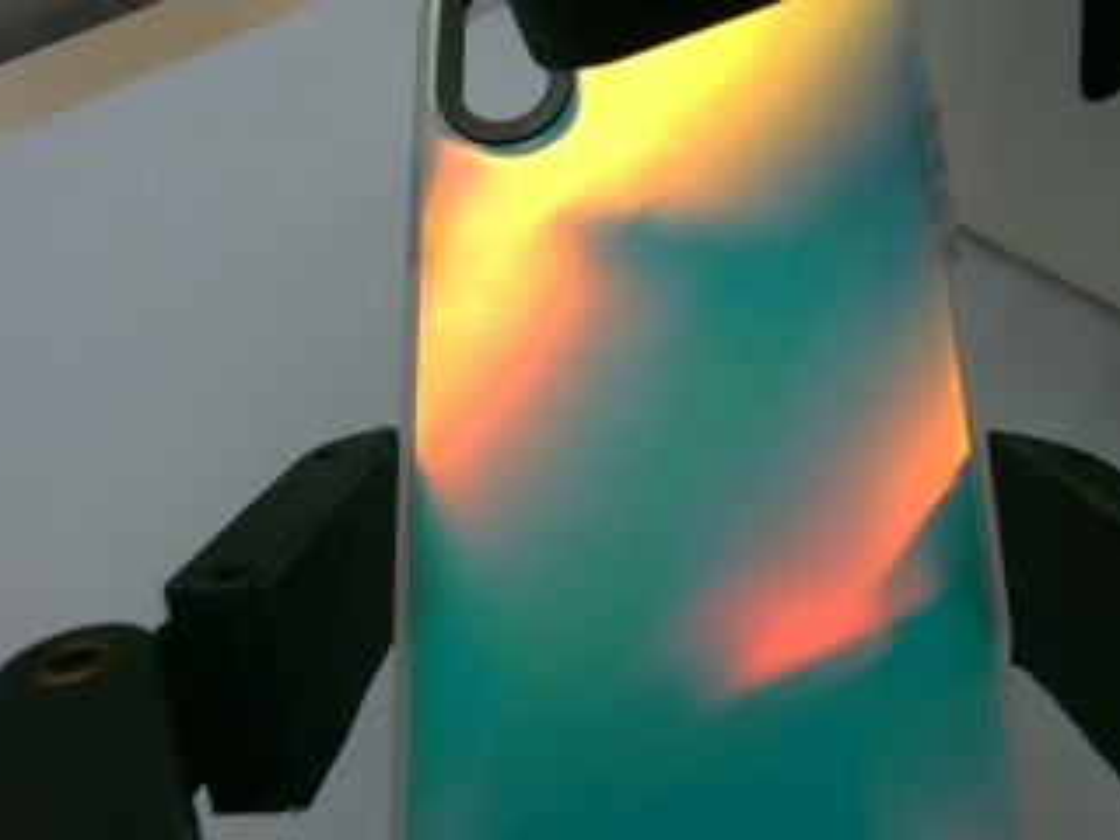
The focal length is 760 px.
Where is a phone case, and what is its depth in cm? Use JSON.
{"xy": [701, 652], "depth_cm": 8.0}
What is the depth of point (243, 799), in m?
0.07
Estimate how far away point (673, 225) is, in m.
0.09
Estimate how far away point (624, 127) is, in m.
0.09
